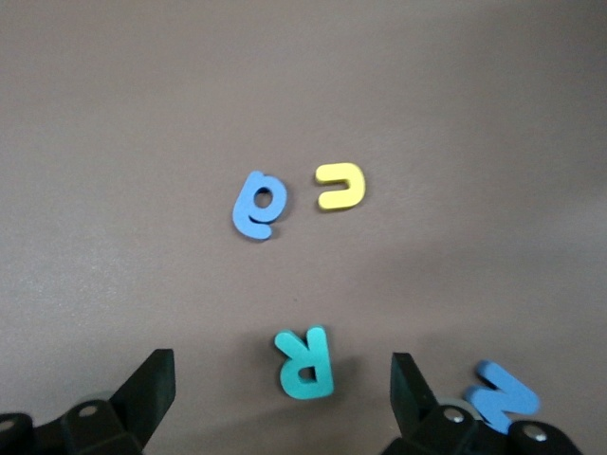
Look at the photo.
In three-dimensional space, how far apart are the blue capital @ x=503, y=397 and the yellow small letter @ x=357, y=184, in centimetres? 13 centimetres
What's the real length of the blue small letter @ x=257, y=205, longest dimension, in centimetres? 3 centimetres
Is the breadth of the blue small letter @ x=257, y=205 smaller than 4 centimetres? yes
